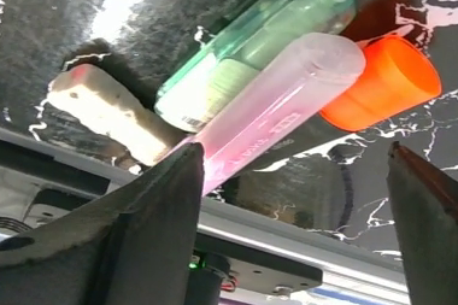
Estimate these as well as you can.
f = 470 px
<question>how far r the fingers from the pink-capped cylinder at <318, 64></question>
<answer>0.040 meters.</answer>
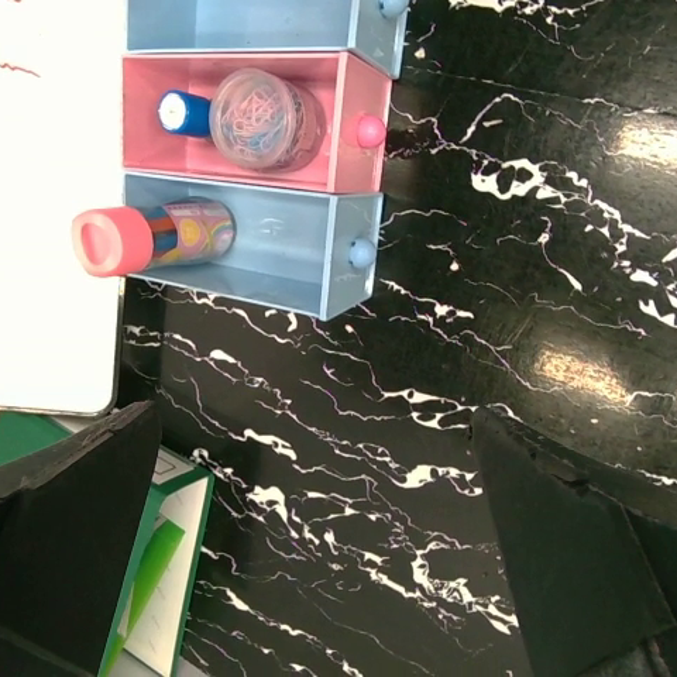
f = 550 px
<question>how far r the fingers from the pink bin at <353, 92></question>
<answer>0.229 meters.</answer>
